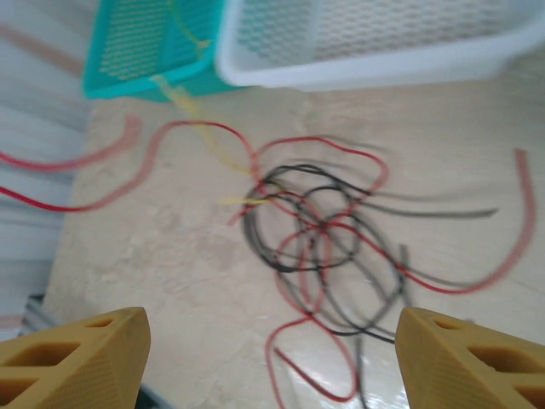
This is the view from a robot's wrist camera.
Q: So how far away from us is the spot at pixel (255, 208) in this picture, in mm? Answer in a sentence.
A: Along the camera's viewing axis, the spot at pixel (255, 208) is 395 millimetres out.
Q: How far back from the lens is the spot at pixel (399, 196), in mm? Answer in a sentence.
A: The distance between the lens and the spot at pixel (399, 196) is 306 millimetres.
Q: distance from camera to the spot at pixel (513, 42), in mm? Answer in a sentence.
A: Along the camera's viewing axis, the spot at pixel (513, 42) is 185 millimetres out.
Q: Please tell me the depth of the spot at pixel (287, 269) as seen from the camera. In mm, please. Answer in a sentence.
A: The distance between the lens and the spot at pixel (287, 269) is 355 millimetres.
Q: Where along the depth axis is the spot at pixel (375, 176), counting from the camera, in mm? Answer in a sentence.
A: The spot at pixel (375, 176) appears at a camera distance of 322 millimetres.
